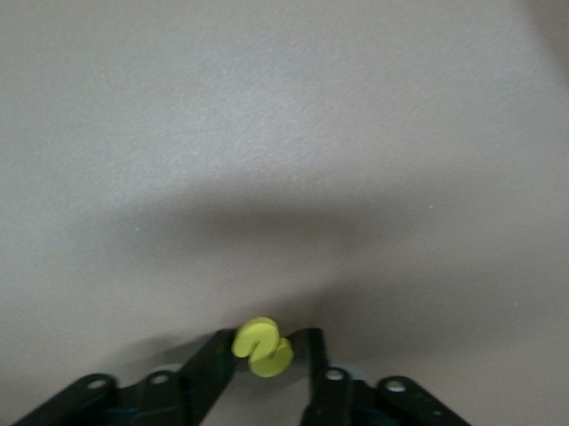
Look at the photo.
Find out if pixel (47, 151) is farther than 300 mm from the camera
No.
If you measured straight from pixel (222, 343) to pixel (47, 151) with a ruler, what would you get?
The straight-line distance between pixel (222, 343) and pixel (47, 151) is 106 mm.
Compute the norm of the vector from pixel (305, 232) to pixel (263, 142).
The vector from pixel (305, 232) to pixel (263, 142) has a length of 42 mm.
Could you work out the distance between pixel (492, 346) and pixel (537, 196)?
The distance from pixel (492, 346) to pixel (537, 196) is 73 mm.
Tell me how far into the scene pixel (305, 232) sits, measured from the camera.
The z-distance from the camera to pixel (305, 232) is 149 mm.
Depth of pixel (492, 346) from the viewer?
The camera is separated from pixel (492, 346) by 163 mm.
